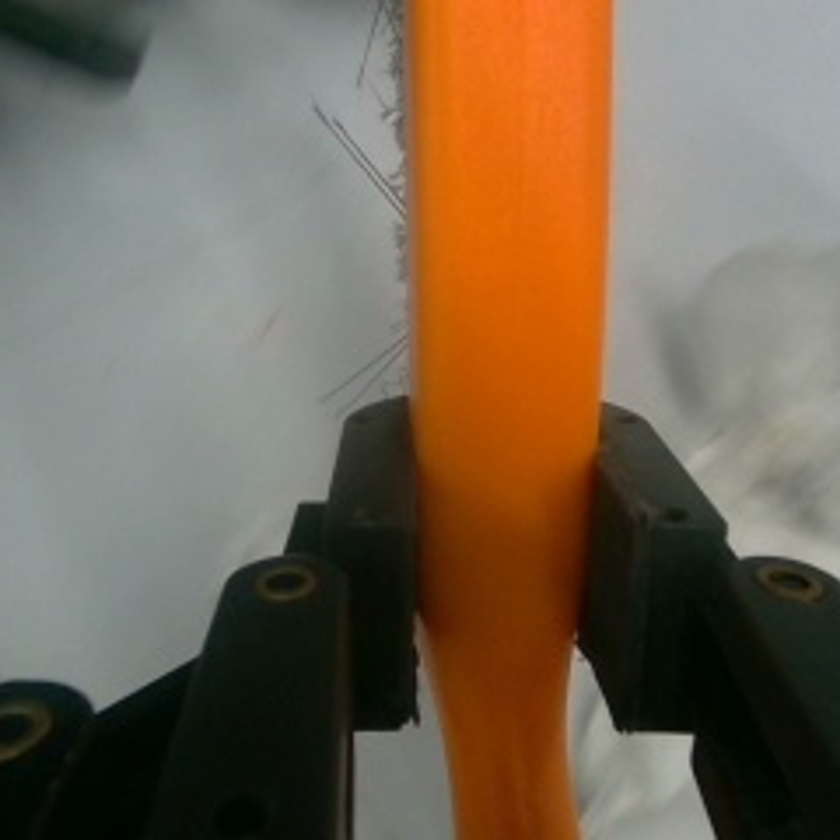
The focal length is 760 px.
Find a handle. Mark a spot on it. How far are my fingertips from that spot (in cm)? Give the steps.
Where the fingertips would meet: at (482, 463), depth: about 11.2 cm
Handle: at (505, 351), depth: about 8.4 cm
Ahead = object depth - fingertip depth = 8.4 - 11.2 = -2.8 cm
Right of the fingertips: about 0.0 cm
Down from the fingertips: about -1.4 cm
Straight-line distance = sqrt(ahead^2 + right^2 + down^2) = sqrt((-2.8)^2 + 0.0^2 + (-1.4)^2) = 3.1 cm
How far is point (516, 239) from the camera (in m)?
0.082
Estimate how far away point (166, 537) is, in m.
0.224
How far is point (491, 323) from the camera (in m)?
0.083
